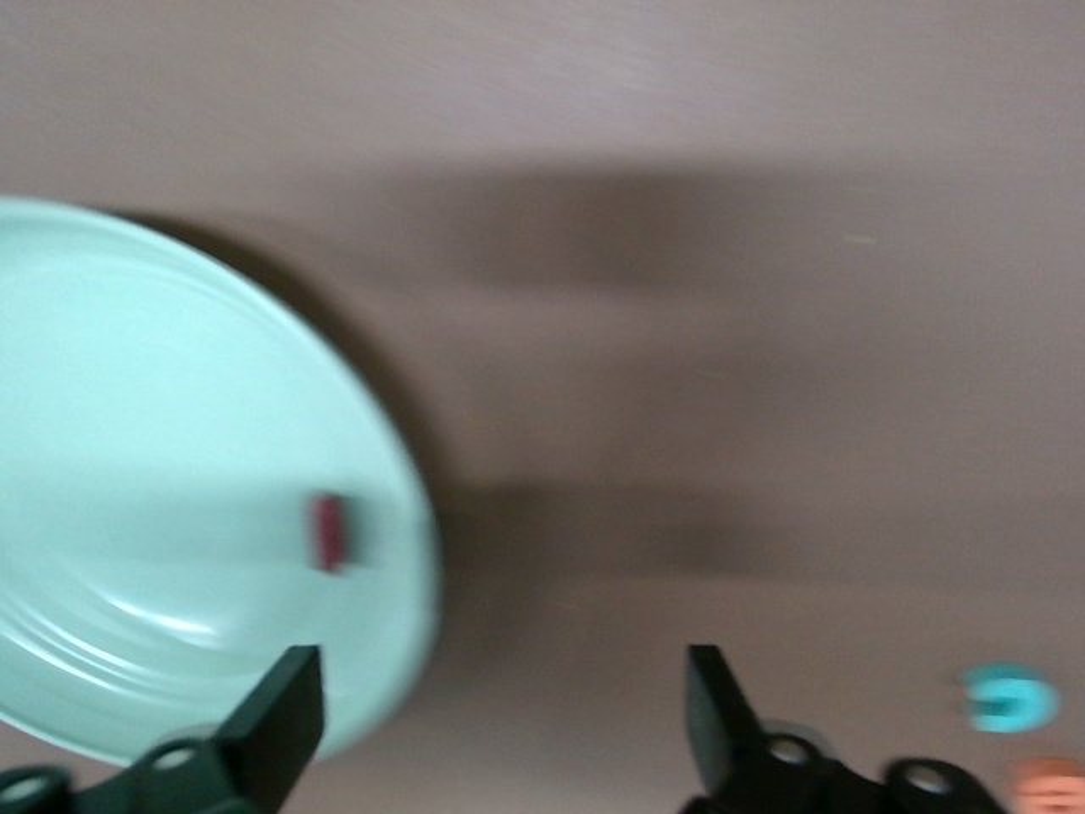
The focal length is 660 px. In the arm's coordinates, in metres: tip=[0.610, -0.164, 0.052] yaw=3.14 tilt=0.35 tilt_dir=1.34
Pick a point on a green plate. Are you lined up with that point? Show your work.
Green plate: at (178, 416)
Going straight down, the gripper lands at: (529, 535)
Error right in the picture ≈ -0.106 m
Error up in the picture ≈ 0.044 m
Picture right, in the arm's axes = (cos(yaw), sin(yaw)) = (cos(3.14), sin(3.14)) = (-1.000, 0.002)
Picture up, in the arm's axes = (-sin(yaw), cos(yaw)) = (-0.002, -1.000)
Move = error right × picture right + error up × picture up = -0.106 × (-1.000, 0.002) + 0.044 × (-0.002, -1.000) = (0.106, -0.044) m
Target = tip + move = (0.610, -0.164) + (0.106, -0.044) = (0.716, -0.208) m
Distance to move = √(0.106² + (-0.044)²) = 0.115 m
Lined up (within 0.02 m)? 0.115 ≥ 0.02, so no
